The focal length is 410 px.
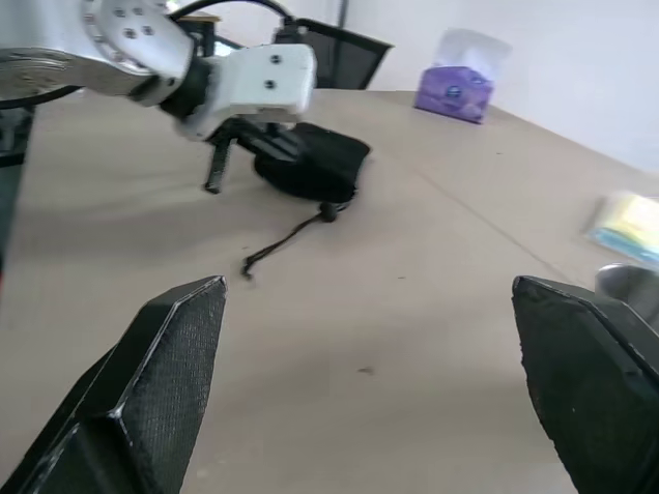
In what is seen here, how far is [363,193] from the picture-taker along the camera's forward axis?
0.41 meters

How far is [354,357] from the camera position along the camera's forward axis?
0.23 meters

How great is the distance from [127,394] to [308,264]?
239mm

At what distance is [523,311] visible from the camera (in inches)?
3.82

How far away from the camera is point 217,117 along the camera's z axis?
0.911 ft

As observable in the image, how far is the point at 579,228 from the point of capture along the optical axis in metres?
0.42

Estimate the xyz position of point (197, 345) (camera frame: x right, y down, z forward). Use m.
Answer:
(-0.027, 0.020, 0.082)

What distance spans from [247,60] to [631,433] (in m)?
0.28

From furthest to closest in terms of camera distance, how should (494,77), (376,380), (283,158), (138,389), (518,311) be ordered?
(494,77) → (283,158) → (376,380) → (518,311) → (138,389)

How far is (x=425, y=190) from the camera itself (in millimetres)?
441

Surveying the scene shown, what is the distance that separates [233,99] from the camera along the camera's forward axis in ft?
0.88

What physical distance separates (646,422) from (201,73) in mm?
292

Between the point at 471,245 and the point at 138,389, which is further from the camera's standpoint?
the point at 471,245

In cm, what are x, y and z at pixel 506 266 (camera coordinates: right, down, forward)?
(14.6, 1.6, 33.8)

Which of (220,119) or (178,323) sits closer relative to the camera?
(178,323)

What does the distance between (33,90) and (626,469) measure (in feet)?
0.98

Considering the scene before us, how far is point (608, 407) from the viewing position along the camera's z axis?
0.07 m

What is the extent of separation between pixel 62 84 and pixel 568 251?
0.41 meters

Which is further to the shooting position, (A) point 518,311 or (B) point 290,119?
(B) point 290,119

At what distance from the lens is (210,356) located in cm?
9.0

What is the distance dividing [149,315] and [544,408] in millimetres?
80

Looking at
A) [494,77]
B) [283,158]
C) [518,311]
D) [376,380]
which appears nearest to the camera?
[518,311]

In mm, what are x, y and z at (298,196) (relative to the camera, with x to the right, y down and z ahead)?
(-28, -46, 373)
